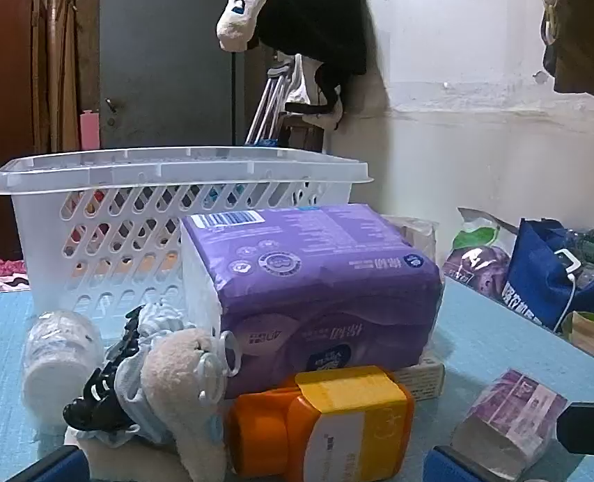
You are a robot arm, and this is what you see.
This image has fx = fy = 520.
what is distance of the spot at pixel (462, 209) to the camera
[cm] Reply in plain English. The z-distance from the camera to the spot at pixel (462, 209) is 121.1cm.
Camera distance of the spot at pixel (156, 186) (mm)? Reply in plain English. The z-distance from the camera to the spot at pixel (156, 186) is 337mm.
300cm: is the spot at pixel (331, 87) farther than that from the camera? No.
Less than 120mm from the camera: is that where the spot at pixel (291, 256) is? No.
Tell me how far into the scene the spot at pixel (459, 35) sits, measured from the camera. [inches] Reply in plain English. The range from the camera to the spot at pixel (459, 35) is 45.9in.
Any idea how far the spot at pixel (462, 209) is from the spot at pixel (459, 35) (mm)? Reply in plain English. The spot at pixel (459, 35) lies at a distance from the spot at pixel (462, 209) of about 435mm.
